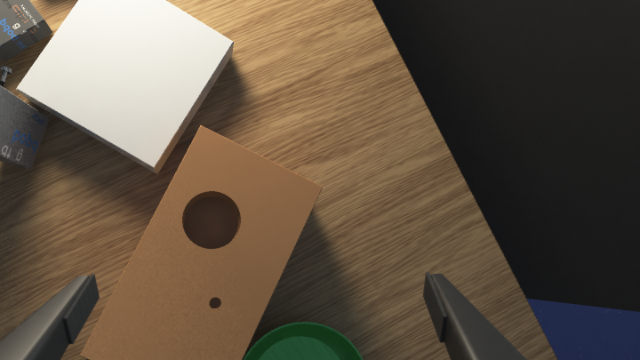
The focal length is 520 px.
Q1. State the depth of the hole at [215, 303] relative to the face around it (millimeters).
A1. 8 millimetres.

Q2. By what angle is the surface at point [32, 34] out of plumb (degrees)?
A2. 0 deg.

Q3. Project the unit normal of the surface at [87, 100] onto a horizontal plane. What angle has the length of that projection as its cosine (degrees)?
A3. 90 deg.

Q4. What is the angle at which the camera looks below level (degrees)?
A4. 75 deg.

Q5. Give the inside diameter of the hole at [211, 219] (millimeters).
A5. 49 millimetres.

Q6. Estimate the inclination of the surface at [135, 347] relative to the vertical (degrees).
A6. 90 deg.

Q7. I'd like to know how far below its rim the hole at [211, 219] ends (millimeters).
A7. 38 millimetres.

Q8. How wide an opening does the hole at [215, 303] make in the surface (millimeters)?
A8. 10 millimetres.

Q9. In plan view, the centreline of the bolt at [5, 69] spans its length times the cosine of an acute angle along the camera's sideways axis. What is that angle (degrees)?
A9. 77 deg.

